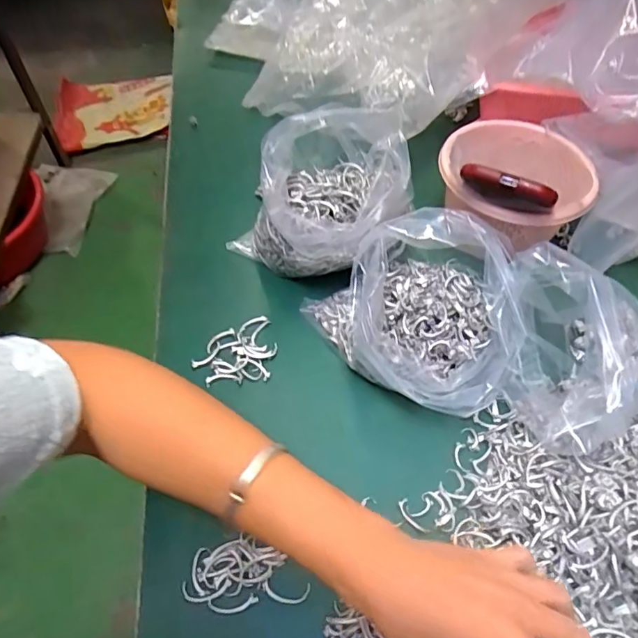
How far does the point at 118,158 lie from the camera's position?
66.77 inches

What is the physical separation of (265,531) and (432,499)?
0.15 meters

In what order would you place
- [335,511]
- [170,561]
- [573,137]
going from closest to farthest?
[335,511] < [170,561] < [573,137]

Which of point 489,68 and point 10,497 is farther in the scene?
point 10,497

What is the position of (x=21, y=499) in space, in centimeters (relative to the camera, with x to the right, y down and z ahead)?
(-62.2, 37.9, 108.3)

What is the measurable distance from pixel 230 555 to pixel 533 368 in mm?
287

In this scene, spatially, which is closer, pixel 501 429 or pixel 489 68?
pixel 501 429

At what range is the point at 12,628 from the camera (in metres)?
0.91

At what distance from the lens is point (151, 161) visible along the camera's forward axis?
1643 mm

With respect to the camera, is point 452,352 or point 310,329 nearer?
point 452,352

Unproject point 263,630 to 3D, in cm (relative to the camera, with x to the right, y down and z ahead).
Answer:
(-3.6, 20.5, 33.5)

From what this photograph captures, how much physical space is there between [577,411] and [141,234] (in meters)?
1.26

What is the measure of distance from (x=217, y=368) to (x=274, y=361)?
0.05m

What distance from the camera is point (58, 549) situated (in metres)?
1.02

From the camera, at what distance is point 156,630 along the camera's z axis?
1.088ft

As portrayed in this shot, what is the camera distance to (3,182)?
4.714ft

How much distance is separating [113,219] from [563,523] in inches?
55.60

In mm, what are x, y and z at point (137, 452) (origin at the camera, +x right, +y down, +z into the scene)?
(-106, 78, 302)

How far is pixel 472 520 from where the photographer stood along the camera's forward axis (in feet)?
1.24

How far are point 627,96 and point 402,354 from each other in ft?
1.21

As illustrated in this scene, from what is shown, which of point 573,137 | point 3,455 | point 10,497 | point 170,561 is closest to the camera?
point 3,455

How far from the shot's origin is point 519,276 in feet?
1.38

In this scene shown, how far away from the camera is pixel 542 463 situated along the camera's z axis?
38.0 centimetres
